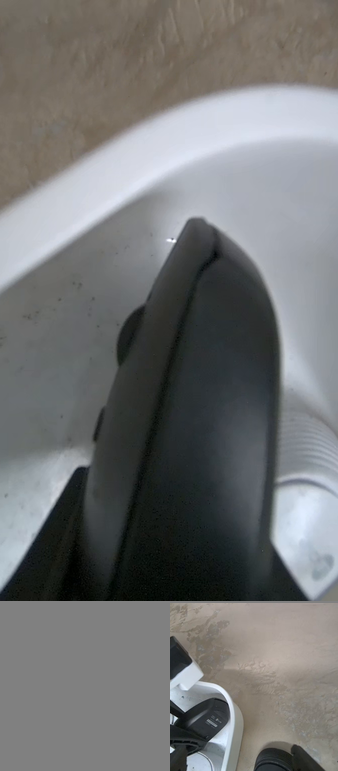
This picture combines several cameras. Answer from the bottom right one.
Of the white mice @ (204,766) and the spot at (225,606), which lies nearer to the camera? The white mice @ (204,766) is nearer.
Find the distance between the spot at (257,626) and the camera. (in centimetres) Maybe 27.4 cm.
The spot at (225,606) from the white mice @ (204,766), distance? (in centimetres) The distance is about 32.8 cm.
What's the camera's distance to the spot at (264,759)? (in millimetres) I'd estimate 174 mm.
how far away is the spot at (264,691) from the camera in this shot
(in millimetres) Its depth is about 228 mm.
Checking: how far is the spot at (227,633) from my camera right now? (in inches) Its depth is about 11.5 in.
